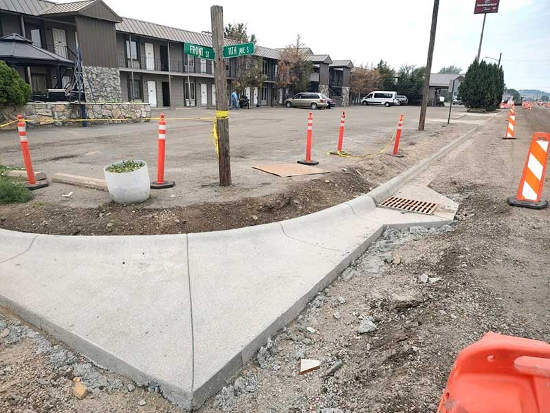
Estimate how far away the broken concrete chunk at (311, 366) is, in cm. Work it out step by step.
Endpoints: (299, 366), (319, 366)
Real size ≈ 15.5 cm
Size in the image = 319 - 299 = 20 px
Focal length ≈ 390 px
Depth = focal length × real size / size in the image = 390 × 15.5 / 20 = 302.2 cm
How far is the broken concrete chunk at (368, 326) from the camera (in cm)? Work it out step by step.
Endpoints: (357, 327), (377, 327)
Real size ≈ 17.2 cm
Size in the image = 377 - 357 = 20 px
Depth = focal length × real size / size in the image = 390 × 17.2 / 20 = 335.4 cm
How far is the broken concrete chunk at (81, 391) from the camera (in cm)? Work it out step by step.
Endpoints: (80, 381), (80, 399)
Real size ≈ 11.8 cm
Size in the image = 399 - 381 = 18 px
Depth = focal length × real size / size in the image = 390 × 11.8 / 18 = 255.7 cm
